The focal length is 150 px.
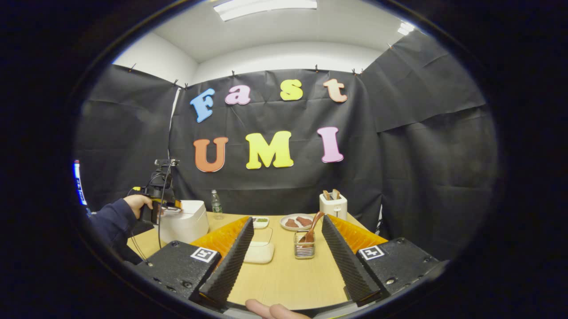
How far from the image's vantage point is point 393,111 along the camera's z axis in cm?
77.1

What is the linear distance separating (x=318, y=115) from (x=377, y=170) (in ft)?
2.322

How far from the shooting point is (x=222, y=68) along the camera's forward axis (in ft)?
4.029

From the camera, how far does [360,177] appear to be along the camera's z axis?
1.009m

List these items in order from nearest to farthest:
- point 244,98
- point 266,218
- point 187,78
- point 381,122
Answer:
point 266,218 → point 381,122 → point 244,98 → point 187,78

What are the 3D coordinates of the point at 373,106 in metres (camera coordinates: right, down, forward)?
(0.783, -0.562, 0.996)

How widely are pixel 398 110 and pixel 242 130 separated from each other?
4.001 ft

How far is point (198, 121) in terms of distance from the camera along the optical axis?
3.362 feet

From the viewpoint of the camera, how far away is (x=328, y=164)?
1.027 m

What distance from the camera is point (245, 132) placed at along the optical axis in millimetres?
1073

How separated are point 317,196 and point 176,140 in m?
1.304

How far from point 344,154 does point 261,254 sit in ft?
3.075

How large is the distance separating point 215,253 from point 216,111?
1.264 m

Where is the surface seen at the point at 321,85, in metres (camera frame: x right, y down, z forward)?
(0.339, -0.806, 1.103)

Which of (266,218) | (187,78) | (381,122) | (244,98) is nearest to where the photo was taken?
(266,218)

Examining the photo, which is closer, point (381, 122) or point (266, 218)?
point (266, 218)

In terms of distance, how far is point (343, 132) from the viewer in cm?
103.0

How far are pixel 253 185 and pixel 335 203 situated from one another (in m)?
0.616

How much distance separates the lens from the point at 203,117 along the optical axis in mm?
1034

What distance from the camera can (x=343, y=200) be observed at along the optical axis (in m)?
0.664

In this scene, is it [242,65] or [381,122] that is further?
[242,65]

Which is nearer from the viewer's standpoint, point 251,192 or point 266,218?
point 266,218

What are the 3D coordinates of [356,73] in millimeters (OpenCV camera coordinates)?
(765, -1072, 1089)
